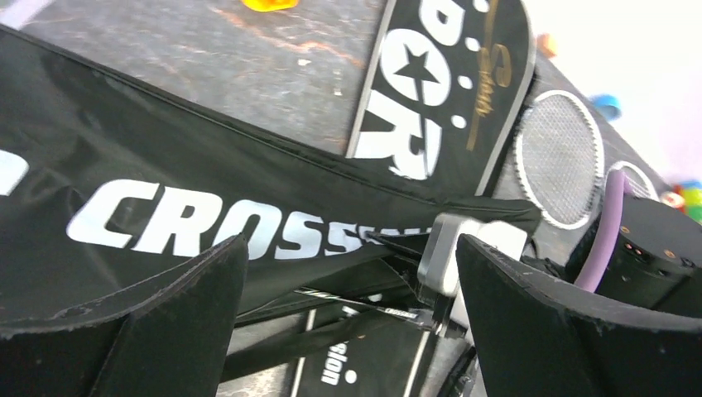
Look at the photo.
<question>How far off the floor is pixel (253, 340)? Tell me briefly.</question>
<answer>Measured up from the floor, pixel (253, 340) is at 0 millimetres.</answer>
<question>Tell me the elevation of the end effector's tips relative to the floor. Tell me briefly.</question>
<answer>To bring its tips level with the floor, the hand must descend 192 millimetres.</answer>
